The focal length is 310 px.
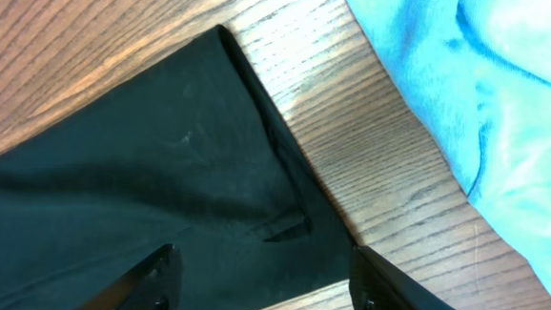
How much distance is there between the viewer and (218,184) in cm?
21.6

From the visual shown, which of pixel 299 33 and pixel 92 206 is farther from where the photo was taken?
pixel 92 206

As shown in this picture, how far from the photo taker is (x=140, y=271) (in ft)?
0.24

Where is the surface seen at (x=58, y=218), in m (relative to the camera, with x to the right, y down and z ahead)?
(-0.184, 0.054, 0.255)

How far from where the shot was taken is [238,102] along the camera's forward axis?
0.19m

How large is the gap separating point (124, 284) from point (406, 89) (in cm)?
15.0

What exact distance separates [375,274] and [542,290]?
0.660 feet

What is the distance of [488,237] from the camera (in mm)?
196

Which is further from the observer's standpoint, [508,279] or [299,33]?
[508,279]

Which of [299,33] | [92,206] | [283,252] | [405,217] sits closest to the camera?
[299,33]

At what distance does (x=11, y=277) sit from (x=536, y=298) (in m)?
0.43

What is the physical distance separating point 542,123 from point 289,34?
0.14 meters

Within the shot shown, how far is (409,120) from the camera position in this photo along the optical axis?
0.594 ft

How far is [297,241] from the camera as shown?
8.58 inches

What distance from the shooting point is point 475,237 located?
0.20 m

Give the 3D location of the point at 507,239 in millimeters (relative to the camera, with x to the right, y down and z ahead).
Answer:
(137, 50, 187)

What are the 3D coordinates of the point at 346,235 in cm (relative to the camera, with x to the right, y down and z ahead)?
(4.8, 5.4, 21.1)

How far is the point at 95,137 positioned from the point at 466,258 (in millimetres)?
268

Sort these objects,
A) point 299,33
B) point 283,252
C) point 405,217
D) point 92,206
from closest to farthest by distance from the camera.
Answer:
point 299,33 < point 405,217 < point 283,252 < point 92,206

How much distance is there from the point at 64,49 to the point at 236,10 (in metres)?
0.12

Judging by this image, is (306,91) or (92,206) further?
(92,206)

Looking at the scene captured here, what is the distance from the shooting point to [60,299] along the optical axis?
28.3cm

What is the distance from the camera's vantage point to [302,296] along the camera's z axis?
0.780 feet
